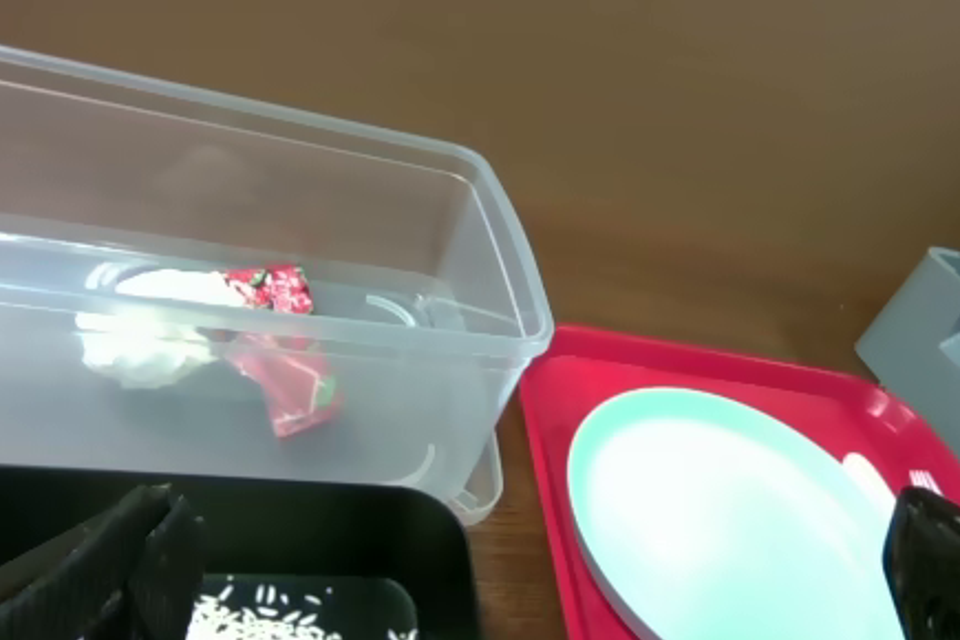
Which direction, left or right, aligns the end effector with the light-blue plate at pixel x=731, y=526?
Right, I think.
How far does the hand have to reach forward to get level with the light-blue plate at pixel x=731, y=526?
Approximately 7.7 inches.
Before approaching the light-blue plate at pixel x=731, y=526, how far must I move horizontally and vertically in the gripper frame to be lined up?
Go 3.7 inches to the right and 7.9 inches down.
